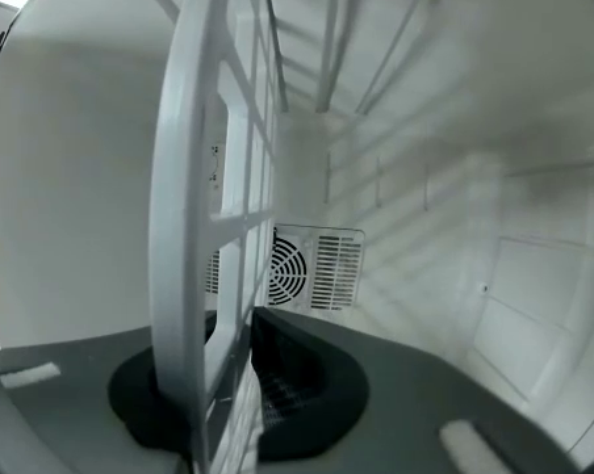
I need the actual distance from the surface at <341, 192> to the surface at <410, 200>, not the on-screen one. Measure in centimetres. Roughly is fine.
Around 8 cm
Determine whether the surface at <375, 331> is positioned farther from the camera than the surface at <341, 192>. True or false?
True
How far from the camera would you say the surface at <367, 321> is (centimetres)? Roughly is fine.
Around 24 cm
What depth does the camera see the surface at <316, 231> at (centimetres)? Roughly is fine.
Around 22 cm
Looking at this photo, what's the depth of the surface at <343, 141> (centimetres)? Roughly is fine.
Around 20 cm
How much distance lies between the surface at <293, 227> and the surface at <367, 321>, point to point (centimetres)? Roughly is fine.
Around 15 cm
